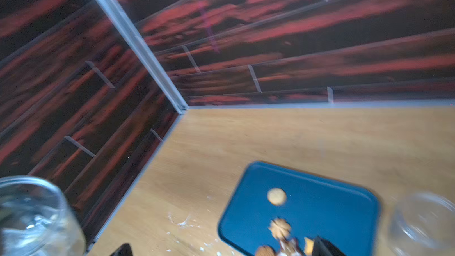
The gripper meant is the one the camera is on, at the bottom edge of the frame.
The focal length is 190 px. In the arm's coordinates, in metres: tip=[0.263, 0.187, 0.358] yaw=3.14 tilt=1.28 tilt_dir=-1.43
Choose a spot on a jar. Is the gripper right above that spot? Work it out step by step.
Jar: pixel (15, 211)
Spot straight below the gripper: below the image
Offset right in the image: about -0.232 m
Offset up in the image: about 0.060 m
Image right, in the arm's axes = (cos(yaw), sin(yaw)) = (cos(3.14), sin(3.14)) = (-1.000, 0.002)
Image up, in the arm's axes = (-sin(yaw), cos(yaw)) = (-0.002, -1.000)
Move = offset right * image right + offset up * image up = -0.232 * (-1.000, 0.002) + 0.060 * (-0.002, -1.000) = (0.232, -0.060) m
Goal = tip + move = (0.263, 0.187) + (0.232, -0.060) = (0.495, 0.127) m
Distance to move = sqrt(0.232^2 + (-0.060)^2) = 0.240 m
Lined up (within 0.02 m)? 0.240 >= 0.02, so no
